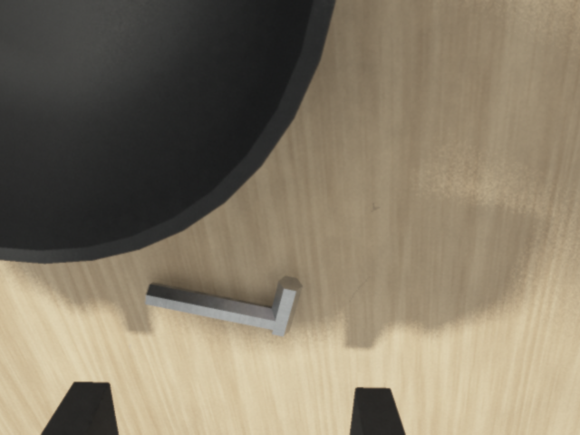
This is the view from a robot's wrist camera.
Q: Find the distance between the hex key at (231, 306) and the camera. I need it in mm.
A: The hex key at (231, 306) is at a depth of 126 mm.
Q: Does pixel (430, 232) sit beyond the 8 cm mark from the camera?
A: yep
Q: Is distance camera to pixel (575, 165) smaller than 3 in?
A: nope
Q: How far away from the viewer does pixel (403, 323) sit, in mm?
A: Relative to the camera, pixel (403, 323) sits at a depth of 131 mm.
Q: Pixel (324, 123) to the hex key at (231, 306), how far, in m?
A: The straight-line distance between pixel (324, 123) and the hex key at (231, 306) is 0.055 m.
